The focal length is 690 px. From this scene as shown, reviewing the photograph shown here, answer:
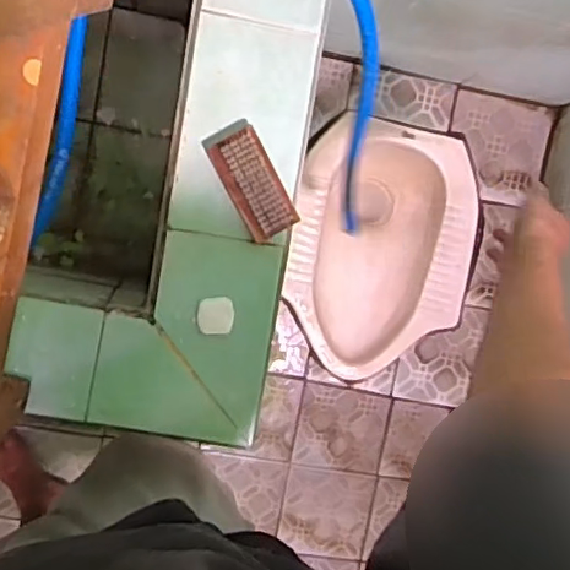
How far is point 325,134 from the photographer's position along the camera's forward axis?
1.265 meters

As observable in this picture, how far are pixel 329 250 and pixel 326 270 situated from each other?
40 millimetres

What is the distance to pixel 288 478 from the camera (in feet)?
4.945

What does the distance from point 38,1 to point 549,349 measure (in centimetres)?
104.3

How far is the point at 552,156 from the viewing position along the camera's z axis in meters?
1.360

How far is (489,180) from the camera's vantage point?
1.361m

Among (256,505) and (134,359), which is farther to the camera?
(256,505)

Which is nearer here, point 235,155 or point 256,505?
point 235,155

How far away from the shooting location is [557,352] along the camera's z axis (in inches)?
46.36

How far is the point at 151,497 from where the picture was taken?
0.643 meters

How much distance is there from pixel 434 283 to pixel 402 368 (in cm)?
17.7

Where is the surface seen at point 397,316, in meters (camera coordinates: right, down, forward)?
(0.221, 0.064, 1.374)

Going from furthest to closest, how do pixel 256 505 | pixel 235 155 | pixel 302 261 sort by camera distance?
1. pixel 256 505
2. pixel 302 261
3. pixel 235 155

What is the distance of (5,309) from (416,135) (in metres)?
1.025

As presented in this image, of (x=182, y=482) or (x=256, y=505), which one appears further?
(x=256, y=505)

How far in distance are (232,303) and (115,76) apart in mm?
718

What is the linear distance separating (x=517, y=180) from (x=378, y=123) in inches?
11.43

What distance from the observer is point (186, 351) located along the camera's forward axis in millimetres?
655

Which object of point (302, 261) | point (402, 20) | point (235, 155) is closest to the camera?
point (235, 155)

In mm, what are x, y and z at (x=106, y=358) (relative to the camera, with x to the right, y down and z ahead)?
(-170, 70, 642)

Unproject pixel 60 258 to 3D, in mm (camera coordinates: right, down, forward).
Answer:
(-407, -49, 1229)

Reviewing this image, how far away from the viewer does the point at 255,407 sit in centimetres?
67.6

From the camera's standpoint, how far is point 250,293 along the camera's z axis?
66.1 centimetres
